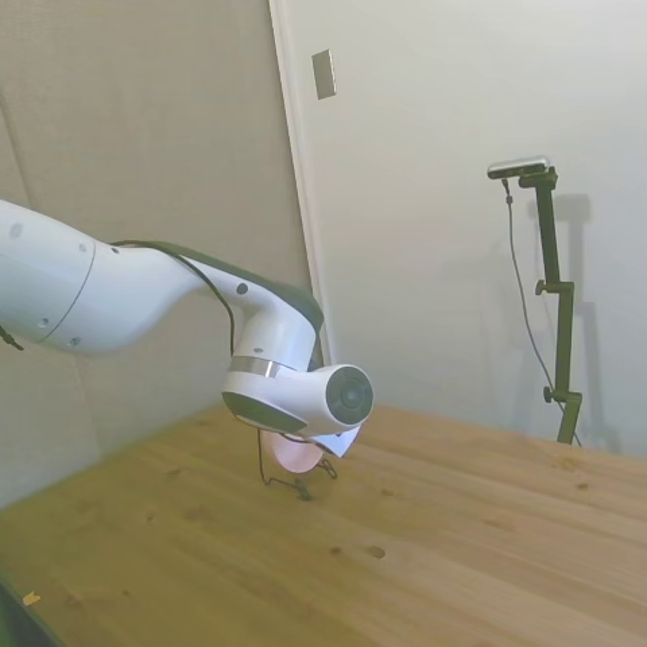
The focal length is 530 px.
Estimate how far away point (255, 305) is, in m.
0.64
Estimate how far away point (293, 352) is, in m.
0.64
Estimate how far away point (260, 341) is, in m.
0.63
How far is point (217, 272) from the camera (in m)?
0.58
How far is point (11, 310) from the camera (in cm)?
42.8
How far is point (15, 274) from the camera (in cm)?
41.8
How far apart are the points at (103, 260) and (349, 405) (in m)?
0.30
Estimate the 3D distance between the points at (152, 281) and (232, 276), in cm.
10.6
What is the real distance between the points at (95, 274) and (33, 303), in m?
0.05
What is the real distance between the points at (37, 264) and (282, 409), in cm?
29.9
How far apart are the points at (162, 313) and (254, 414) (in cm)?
16.5
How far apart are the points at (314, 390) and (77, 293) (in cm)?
27.0
